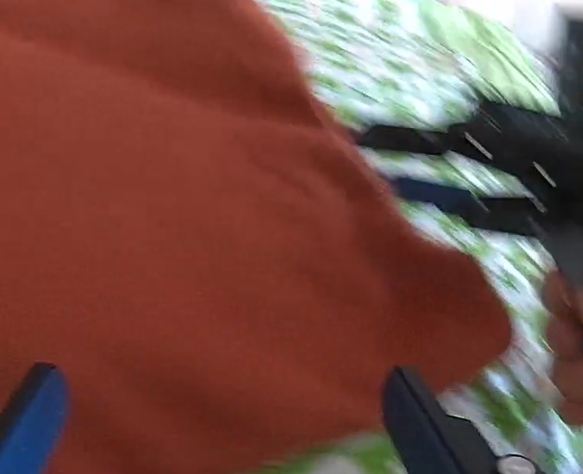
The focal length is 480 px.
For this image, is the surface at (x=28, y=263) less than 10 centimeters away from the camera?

no

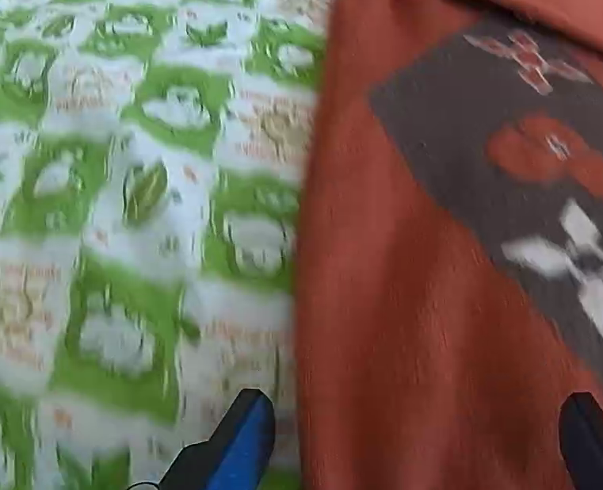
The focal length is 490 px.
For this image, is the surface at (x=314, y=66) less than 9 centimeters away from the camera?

no

